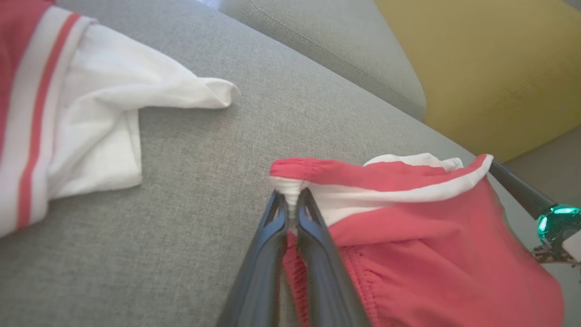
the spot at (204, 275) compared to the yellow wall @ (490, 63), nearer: The spot at (204, 275).
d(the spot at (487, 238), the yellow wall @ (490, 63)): 0.546 m.
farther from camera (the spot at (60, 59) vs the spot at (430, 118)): The spot at (430, 118).
